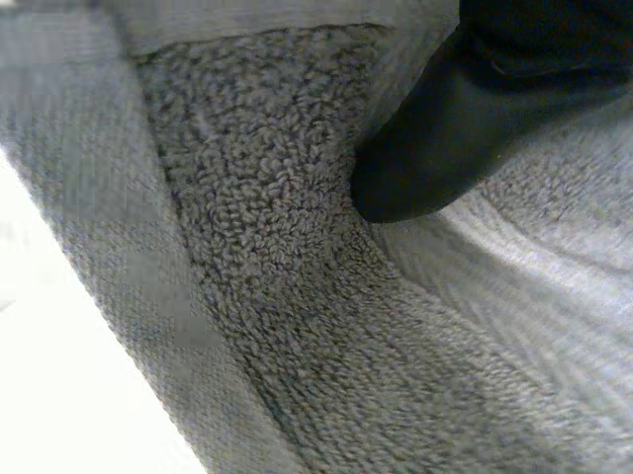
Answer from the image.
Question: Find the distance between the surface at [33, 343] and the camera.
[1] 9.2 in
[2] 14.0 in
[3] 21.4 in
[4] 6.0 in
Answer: 2

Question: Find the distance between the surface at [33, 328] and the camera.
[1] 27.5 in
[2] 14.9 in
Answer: 2

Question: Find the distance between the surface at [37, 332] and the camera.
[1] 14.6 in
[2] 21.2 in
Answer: 1

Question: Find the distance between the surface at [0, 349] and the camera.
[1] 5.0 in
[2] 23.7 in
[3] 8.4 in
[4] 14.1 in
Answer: 4

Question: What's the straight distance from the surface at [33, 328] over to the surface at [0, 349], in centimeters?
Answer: 2.9 cm

